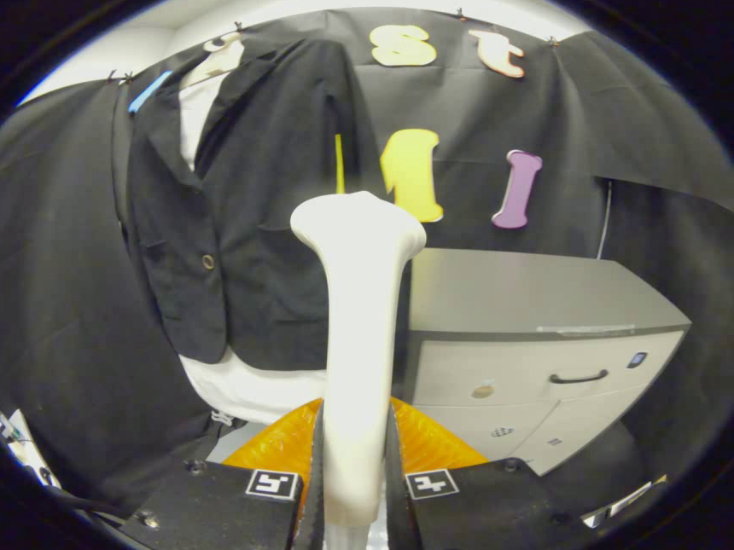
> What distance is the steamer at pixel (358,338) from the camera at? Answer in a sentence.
In this image, the depth of the steamer at pixel (358,338) is roughly 125 mm.
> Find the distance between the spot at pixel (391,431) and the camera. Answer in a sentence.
The depth of the spot at pixel (391,431) is 96 mm.
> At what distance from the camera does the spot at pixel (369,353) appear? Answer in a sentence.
The estimated depth of the spot at pixel (369,353) from the camera is 122 mm.
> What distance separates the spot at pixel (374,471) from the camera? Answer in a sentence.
From where the picture was taken, the spot at pixel (374,471) is about 85 mm away.
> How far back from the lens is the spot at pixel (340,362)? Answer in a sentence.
The photo places the spot at pixel (340,362) at a depth of 120 mm.
